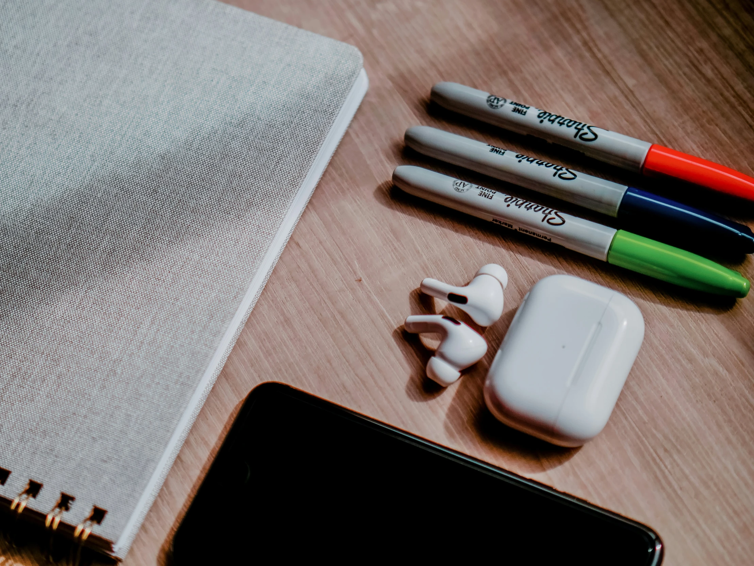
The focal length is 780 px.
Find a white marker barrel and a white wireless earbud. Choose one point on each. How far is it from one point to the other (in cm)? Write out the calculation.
White marker barrel: pixel (507, 210), depth: about 29.4 cm
White wireless earbud: pixel (474, 294), depth: about 28.0 cm
Difference across the image: about 3.4 cm
Depth difference = 29.4 - 28.0 = 1.4 cm
Distance = sqrt(difference across the image^2 + depth difference^2) = sqrt(3.4^2 + 1.4^2) = 3.7 cm
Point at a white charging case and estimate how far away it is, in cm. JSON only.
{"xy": [564, 360], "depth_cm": 26.7}
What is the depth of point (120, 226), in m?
0.291
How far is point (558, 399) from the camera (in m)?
0.263
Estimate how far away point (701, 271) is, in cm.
27.8
